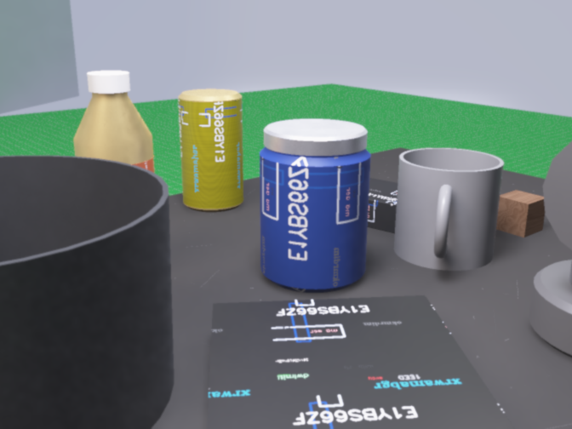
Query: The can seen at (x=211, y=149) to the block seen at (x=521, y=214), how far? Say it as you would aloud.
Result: thirty-one centimetres
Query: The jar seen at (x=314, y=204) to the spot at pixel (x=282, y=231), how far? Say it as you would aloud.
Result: three centimetres
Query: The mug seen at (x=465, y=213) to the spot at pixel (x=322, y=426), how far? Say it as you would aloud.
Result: twenty-seven centimetres
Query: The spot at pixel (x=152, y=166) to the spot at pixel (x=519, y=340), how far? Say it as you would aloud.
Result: thirty centimetres
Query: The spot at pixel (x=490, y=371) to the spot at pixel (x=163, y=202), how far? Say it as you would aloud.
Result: twenty-two centimetres
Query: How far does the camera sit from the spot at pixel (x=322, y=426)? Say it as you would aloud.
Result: thirty centimetres
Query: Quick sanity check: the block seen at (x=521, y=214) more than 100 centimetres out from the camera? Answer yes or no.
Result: no
